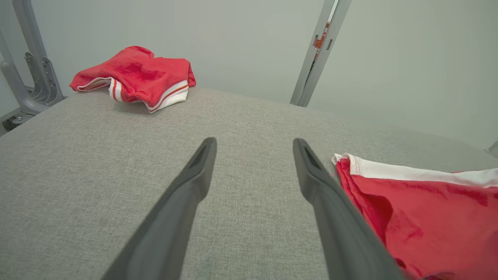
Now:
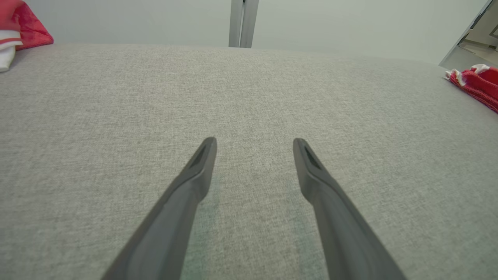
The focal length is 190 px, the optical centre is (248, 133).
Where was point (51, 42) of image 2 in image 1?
[194, 85]
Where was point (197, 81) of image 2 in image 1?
[283, 128]
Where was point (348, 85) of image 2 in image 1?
[380, 148]
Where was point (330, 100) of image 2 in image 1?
[364, 156]
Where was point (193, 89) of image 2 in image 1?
[281, 132]
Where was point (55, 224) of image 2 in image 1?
[231, 178]
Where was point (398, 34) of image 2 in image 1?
[446, 112]
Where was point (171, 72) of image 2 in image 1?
[268, 119]
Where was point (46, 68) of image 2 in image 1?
[203, 104]
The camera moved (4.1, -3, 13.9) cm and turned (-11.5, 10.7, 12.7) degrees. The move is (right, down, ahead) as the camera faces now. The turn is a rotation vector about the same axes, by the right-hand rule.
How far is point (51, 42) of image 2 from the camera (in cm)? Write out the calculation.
In image 1: (194, 85)
Lens distortion: too large to triangulate
Depth ≈ 25.6 cm
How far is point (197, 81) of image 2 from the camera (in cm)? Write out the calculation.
In image 1: (283, 128)
Lens distortion: small
Without the rotation = (283, 128) rotated by (11.5, -10.7, -12.7) degrees = (242, 86)
Disparity in x = 242 − 197 = 45 px
Pixels from centre = 242 − 248 = -6 px
Depth = (focal length × move right − pixels from centre × move ahead) ÷ disparity = (190 × 4.1 − (-6) × 13.9) ÷ 45 = (779 − (-83.4)) ÷ 45 = 862.4 ÷ 45 = 19.2 cm
